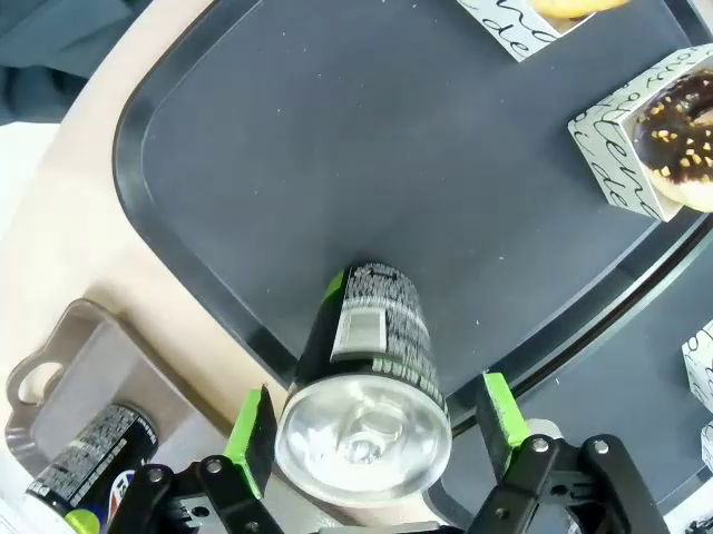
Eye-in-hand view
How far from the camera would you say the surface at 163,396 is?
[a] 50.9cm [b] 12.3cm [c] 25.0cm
[c]
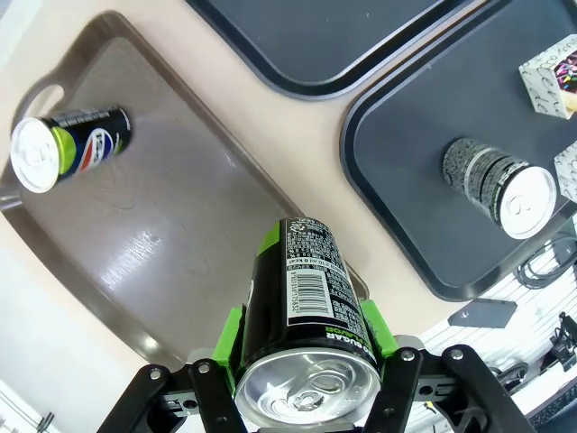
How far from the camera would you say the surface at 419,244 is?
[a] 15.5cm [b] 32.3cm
[b]
